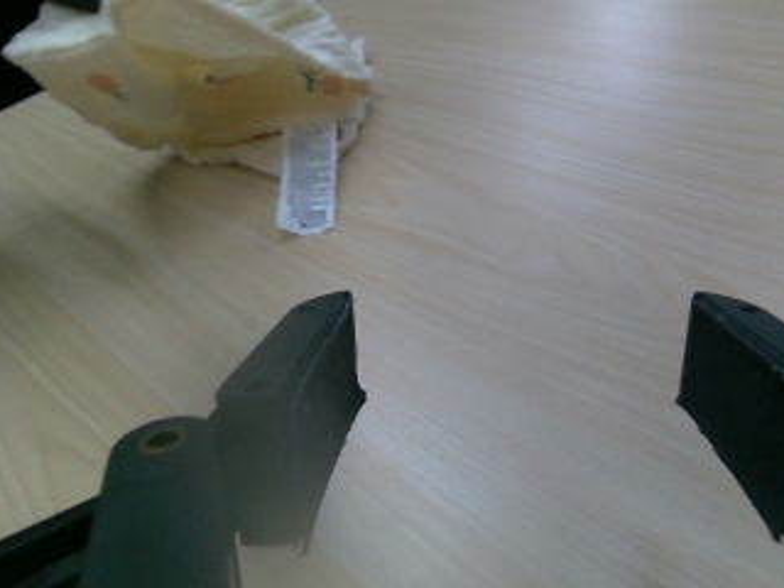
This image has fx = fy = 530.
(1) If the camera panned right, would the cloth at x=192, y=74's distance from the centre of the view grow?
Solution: yes
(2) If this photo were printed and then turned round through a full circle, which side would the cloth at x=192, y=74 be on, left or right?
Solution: left
